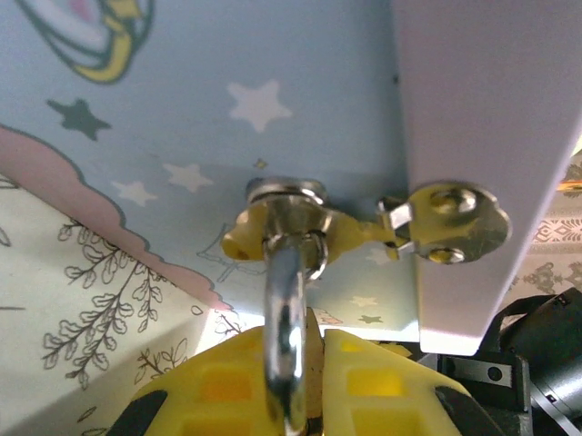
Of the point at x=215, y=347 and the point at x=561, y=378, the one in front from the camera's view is the point at x=215, y=347.
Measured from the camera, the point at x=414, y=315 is 8.9 cm away.
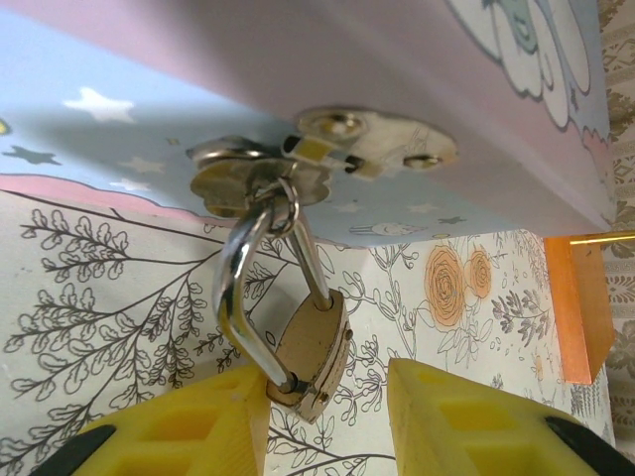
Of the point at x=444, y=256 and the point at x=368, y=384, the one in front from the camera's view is the point at x=368, y=384.
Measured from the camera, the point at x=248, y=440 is 7.2 cm away.
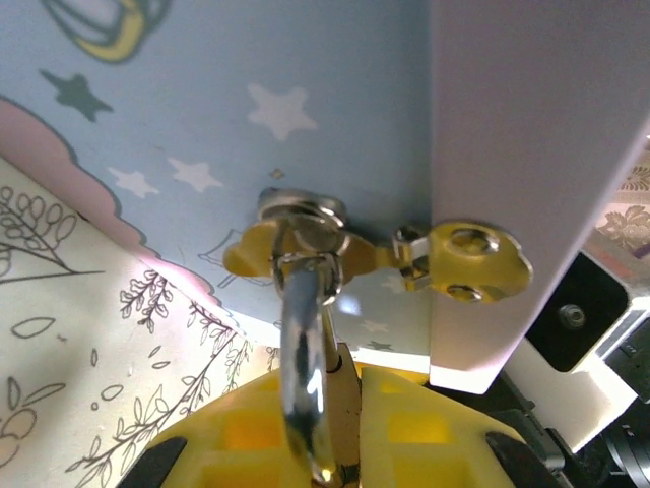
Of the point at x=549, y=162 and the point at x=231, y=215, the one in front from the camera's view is the point at x=549, y=162.
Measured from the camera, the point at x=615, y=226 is 54.0 cm away.
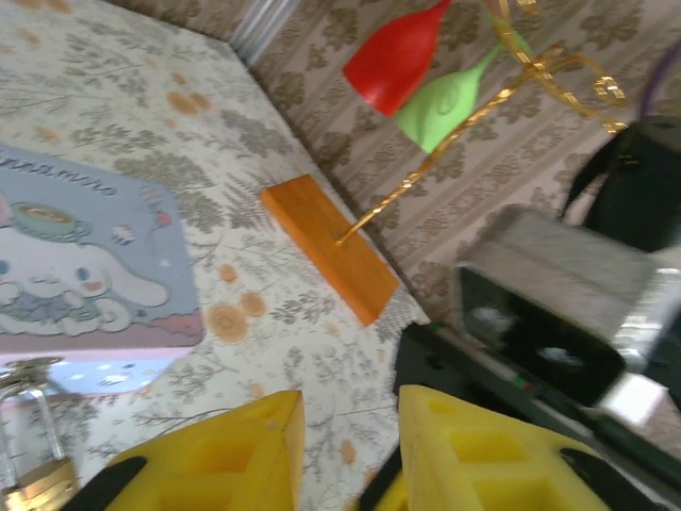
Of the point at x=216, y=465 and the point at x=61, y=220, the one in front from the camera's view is the point at x=216, y=465.
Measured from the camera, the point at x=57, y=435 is 23.1 cm away.
